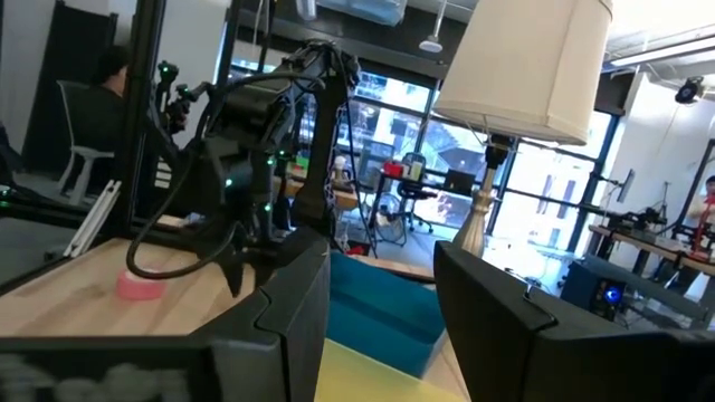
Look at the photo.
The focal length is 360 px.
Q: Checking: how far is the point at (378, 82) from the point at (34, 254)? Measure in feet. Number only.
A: 13.7
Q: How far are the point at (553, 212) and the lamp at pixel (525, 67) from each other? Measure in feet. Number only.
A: 14.7
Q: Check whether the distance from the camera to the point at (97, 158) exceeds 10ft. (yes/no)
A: no
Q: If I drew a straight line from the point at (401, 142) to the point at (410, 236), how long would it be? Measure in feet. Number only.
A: 3.8
